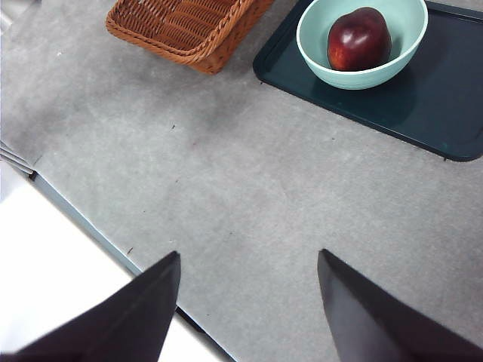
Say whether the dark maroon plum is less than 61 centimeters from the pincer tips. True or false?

True.

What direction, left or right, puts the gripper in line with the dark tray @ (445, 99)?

Right.

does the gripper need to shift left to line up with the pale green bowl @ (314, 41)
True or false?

False.

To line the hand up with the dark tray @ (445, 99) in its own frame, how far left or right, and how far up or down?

19.1 centimeters right, 2.6 centimeters up.

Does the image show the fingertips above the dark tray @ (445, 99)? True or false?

False.

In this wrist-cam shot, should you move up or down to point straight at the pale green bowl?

Up.

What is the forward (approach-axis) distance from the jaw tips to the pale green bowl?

29.2 centimeters.

